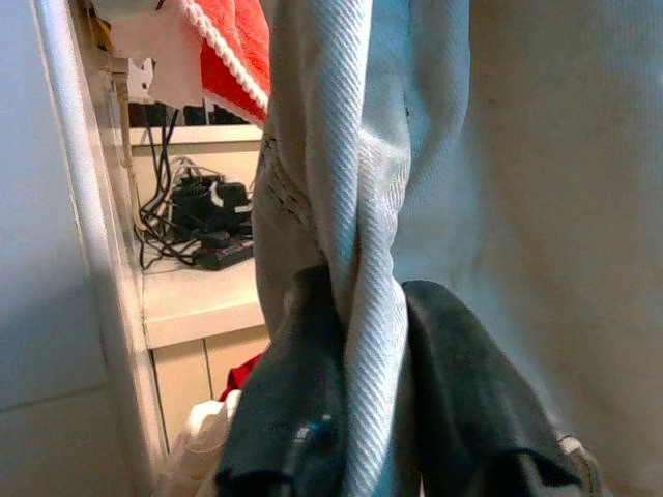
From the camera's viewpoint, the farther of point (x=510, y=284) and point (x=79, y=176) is point (x=79, y=176).
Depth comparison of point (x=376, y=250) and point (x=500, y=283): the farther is point (x=500, y=283).
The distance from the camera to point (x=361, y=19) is sixty-six millimetres.
